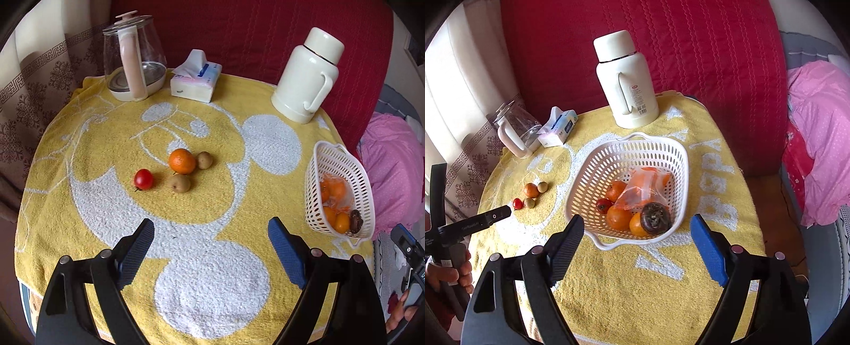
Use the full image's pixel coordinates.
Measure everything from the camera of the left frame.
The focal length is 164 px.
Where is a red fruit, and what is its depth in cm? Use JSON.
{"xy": [143, 179], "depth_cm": 20.8}
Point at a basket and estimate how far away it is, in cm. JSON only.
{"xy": [337, 157], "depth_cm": 24.0}
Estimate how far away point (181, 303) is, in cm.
15.6
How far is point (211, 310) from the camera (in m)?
0.15
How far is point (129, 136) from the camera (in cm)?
26.0
